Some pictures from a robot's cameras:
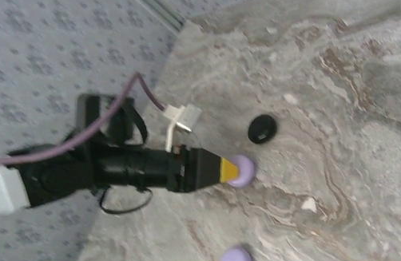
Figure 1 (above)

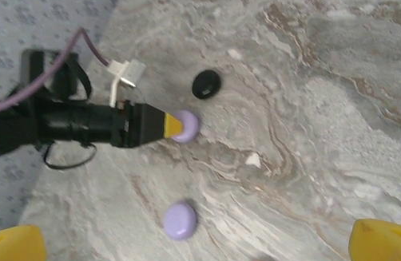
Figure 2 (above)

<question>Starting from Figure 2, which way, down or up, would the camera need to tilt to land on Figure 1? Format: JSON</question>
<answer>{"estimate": "up"}</answer>
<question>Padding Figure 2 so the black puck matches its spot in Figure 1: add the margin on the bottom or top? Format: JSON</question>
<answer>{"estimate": "top"}</answer>
